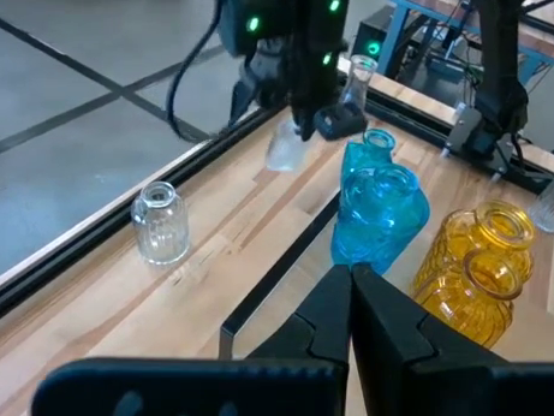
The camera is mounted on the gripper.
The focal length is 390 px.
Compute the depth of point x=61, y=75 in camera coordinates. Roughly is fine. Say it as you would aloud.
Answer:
Two hundred twenty-five centimetres
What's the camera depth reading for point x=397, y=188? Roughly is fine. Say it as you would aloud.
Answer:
Twenty-eight centimetres
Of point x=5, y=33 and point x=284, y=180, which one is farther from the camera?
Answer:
Point x=5, y=33
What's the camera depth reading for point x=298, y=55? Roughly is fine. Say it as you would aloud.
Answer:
Forty-one centimetres
